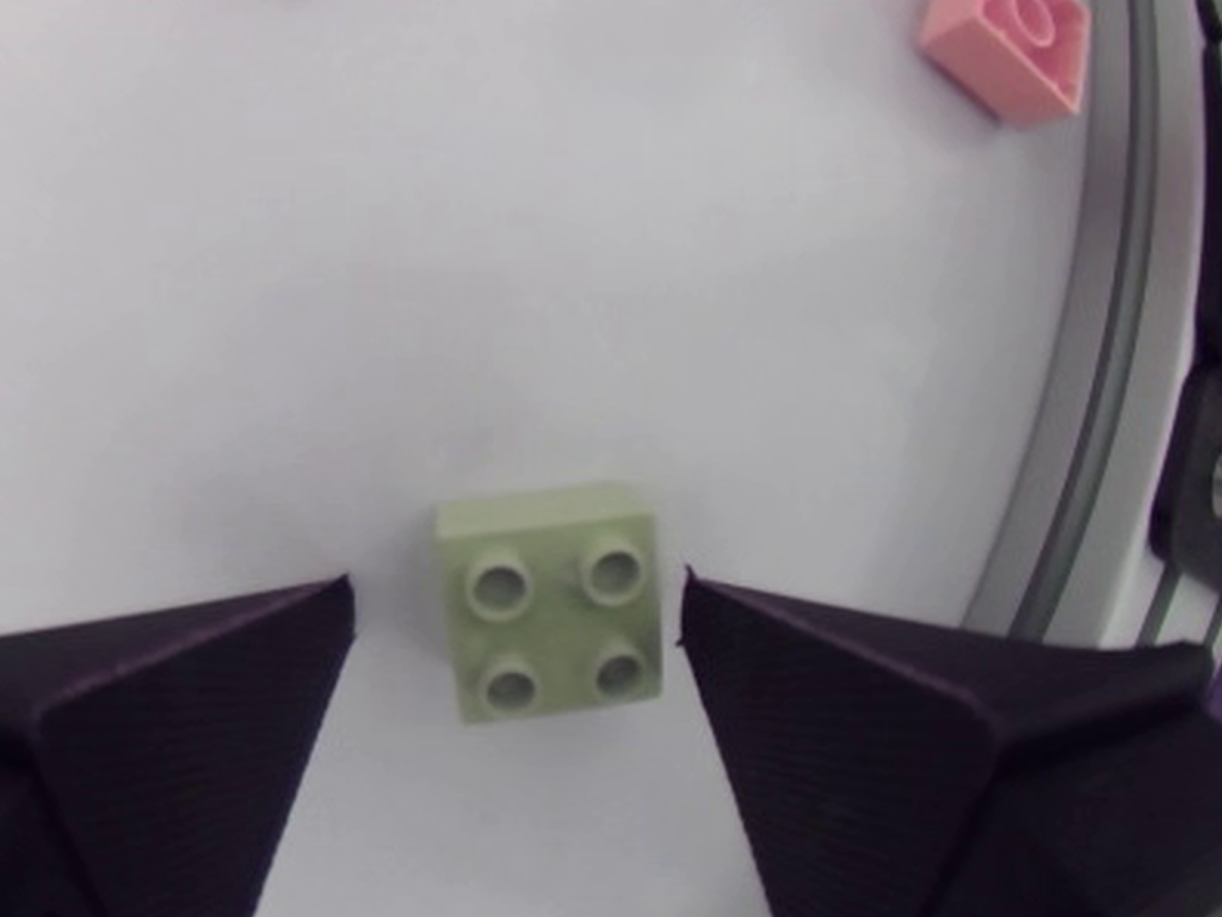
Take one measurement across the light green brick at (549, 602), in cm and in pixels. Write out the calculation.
Actual size ≈ 3.0 cm
Endpoints: (444, 614), (659, 590)
Size in pixels = √((659 - 444)² + (614 - 590)²) = 216 px
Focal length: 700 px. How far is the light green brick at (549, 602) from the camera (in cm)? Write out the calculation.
Distance from the camera = focal length × actual size / size in pixels = 700 × 3.0 / 216 = 9.7 cm
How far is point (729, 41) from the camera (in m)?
0.11
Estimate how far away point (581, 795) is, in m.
0.12
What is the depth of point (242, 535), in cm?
11.1
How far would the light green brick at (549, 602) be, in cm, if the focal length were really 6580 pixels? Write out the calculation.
Distance from the camera = focal length × actual size / size in pixels = 6580 × 3.0 / 216 = 91.4 cm
